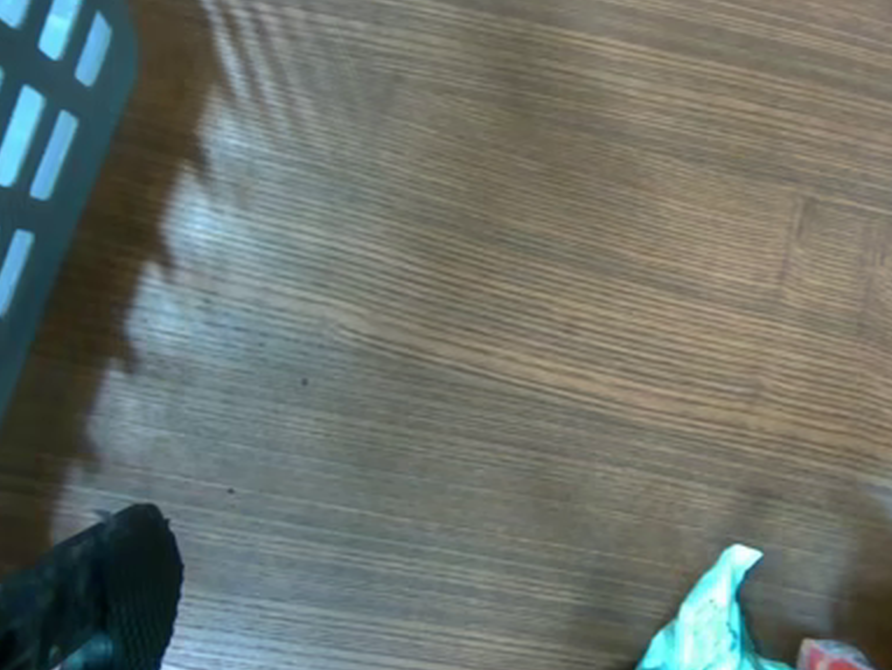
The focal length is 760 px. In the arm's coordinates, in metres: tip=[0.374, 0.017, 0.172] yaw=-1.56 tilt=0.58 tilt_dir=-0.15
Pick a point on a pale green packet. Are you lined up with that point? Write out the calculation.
Pale green packet: at (701, 661)
Where the gripper would land: (503, 428)
Error right in the image ≈ 0.064 m
Error up in the image ≈ -0.071 m
Image right, in the arm's axes = (cos(yaw), sin(yaw)) = (cos(-1.56), sin(-1.56)) = (0.011, -1.000)
Image up, in the arm's axes = (-sin(yaw), cos(yaw)) = (1.000, 0.011)
Move = error right × image right + error up × image up = 0.064 × (0.011, -1.000) + (-0.071) × (1.000, 0.011) = (-0.070, -0.065) m
Target = tip + move = (0.374, 0.017) + (-0.070, -0.065) = (0.304, -0.048) m
Distance to move = √((-0.070)² + (-0.065)²) = 0.096 m
Lined up (within 0.02 m)? 0.096 ≥ 0.02, so no
